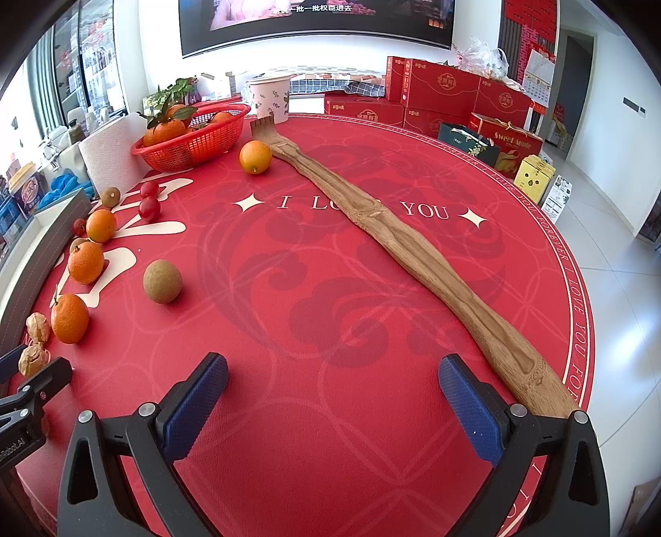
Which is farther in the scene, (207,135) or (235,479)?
(207,135)

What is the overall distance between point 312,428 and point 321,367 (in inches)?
1.16

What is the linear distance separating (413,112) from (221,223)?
1317 millimetres

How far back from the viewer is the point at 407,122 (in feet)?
3.65

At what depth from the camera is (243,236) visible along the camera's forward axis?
0.17 m

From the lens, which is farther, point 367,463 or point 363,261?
point 363,261

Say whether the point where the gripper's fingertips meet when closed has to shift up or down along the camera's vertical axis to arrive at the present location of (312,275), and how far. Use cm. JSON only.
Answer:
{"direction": "up", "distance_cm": 4.1}

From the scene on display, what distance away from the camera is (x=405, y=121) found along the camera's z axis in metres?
1.11

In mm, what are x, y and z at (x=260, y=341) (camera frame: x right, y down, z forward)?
(-36, 30, 123)

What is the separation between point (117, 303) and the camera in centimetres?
13.3

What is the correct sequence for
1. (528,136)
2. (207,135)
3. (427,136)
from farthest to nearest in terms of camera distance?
(528,136) > (427,136) > (207,135)

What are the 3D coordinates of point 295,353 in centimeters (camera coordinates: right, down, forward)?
(-1.8, 3.4, 11.9)

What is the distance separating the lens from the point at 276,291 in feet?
0.47

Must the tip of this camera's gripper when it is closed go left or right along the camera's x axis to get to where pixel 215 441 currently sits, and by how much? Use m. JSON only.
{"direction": "left", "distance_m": 0.054}

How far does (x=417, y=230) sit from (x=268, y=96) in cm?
32.7

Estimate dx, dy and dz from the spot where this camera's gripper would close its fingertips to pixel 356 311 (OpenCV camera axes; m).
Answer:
(0.011, -0.022, 0.005)

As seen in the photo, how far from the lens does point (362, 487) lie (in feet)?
0.26

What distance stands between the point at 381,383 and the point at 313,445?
42 mm

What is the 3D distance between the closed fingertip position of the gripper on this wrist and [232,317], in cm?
5.8

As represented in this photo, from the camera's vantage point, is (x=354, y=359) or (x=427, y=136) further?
(x=427, y=136)

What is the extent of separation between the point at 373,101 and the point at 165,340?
4.749 ft

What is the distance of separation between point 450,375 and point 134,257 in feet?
0.76

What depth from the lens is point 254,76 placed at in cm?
126.7

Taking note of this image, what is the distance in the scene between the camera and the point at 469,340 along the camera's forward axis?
12.2 cm

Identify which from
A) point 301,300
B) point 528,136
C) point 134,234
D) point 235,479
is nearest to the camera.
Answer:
point 235,479

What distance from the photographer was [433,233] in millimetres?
176

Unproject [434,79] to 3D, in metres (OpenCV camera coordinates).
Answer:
(0.510, -1.027, 0.902)
